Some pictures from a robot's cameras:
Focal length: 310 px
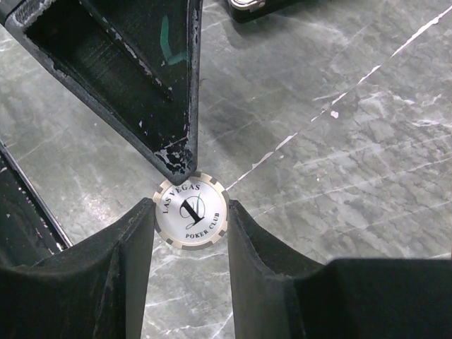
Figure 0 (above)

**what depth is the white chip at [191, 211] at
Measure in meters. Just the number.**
0.151

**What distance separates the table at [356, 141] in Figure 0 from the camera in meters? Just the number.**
0.276

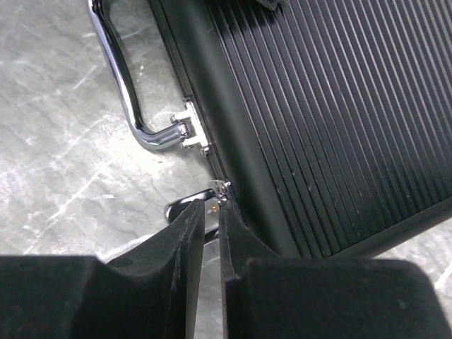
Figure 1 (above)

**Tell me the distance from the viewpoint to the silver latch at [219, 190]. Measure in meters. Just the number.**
0.159

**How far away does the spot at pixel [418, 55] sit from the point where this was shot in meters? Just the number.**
0.165

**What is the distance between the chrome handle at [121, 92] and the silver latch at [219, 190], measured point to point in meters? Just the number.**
0.085

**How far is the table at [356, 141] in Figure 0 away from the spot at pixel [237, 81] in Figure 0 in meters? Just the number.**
0.118

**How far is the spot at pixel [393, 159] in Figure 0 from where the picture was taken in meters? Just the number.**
0.274

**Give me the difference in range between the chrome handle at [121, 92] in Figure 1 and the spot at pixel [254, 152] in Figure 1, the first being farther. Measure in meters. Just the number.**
0.042

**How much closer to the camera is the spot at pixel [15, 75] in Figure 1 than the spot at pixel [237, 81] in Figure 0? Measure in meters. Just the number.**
0.106

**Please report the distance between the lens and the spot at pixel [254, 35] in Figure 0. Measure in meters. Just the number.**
0.290

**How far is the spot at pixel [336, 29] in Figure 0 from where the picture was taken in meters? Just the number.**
0.291

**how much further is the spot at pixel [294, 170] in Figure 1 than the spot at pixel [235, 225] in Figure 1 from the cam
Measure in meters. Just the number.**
0.038

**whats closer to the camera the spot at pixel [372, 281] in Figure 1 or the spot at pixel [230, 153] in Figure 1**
spot at pixel [372, 281] in Figure 1

